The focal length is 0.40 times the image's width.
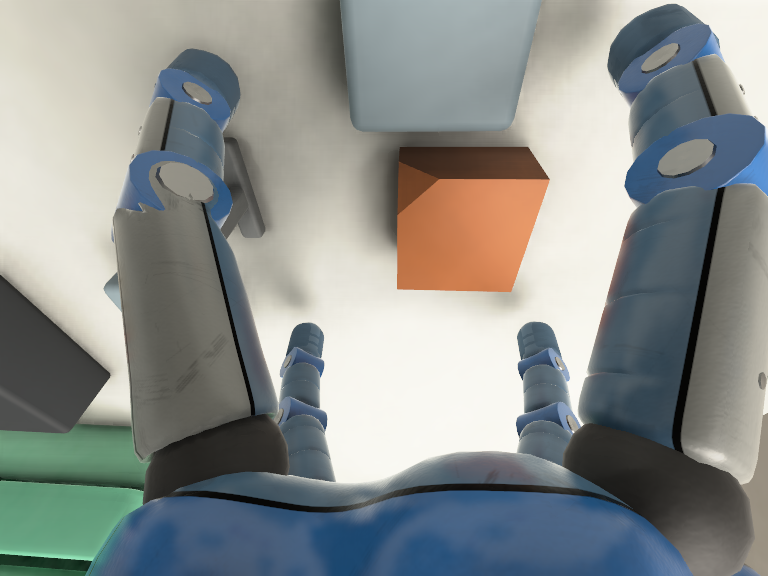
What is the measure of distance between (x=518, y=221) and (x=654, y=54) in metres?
0.06

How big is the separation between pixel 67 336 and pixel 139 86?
0.681 feet

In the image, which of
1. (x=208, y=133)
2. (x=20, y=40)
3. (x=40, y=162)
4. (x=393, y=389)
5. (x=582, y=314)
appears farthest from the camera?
(x=393, y=389)

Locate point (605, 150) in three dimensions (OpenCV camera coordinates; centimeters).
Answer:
(8.6, -5.3, 12.7)

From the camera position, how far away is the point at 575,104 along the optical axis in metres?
0.12

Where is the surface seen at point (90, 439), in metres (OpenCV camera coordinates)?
(-0.299, 0.154, 0.335)

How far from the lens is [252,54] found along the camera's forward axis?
0.11 meters

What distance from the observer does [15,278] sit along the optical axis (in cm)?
19.8

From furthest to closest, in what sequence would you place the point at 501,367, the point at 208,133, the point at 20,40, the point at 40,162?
the point at 501,367, the point at 40,162, the point at 20,40, the point at 208,133

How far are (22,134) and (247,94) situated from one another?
3.99 inches

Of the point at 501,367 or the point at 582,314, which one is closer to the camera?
the point at 582,314

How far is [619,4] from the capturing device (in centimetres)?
9.8

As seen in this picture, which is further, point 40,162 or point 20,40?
point 40,162

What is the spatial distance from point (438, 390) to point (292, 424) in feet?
0.53

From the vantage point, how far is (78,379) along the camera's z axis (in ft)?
0.80

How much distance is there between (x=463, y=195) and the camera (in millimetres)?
114

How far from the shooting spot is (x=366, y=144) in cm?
13.1

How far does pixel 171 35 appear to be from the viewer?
0.361ft

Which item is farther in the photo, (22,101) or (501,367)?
(501,367)

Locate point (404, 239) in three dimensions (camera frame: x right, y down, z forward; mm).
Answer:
(8, -19, 128)

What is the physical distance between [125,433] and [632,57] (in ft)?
1.52

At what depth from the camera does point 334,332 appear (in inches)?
8.53

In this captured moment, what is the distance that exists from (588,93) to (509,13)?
0.176ft
